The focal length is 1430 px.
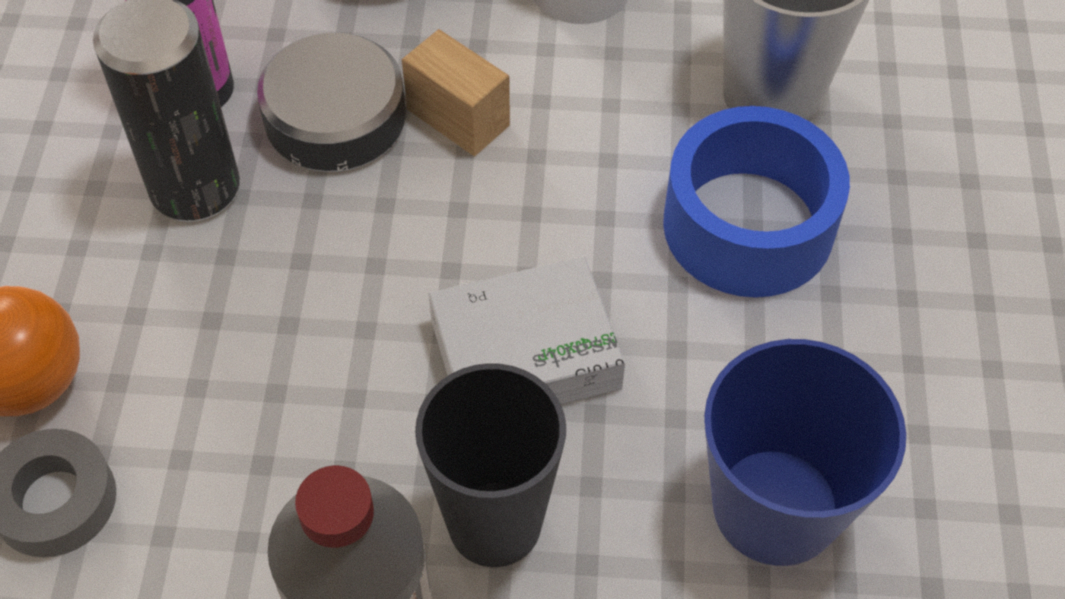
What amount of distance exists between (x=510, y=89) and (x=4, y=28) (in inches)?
12.76

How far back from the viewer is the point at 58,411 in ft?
2.476

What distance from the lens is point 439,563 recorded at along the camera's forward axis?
27.93 inches

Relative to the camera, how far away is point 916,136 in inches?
33.79

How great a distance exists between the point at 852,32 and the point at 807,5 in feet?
0.207

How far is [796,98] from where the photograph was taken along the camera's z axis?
82.8cm

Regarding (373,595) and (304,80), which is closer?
(373,595)

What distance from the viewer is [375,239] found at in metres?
0.815

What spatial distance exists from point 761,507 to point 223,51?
42.8 centimetres

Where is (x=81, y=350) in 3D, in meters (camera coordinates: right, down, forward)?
(-0.245, 0.027, 0.775)

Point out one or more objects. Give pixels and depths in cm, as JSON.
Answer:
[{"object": "can", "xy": [332, 102], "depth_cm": 82.5}]

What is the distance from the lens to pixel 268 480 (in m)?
0.734

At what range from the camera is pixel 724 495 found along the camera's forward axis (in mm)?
663

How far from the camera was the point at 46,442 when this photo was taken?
723 mm

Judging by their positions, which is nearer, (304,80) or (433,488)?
(433,488)

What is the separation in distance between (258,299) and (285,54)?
0.154 metres

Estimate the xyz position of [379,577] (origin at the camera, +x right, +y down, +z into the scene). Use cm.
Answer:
(-6.3, 11.4, 58.4)

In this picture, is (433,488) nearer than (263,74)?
Yes
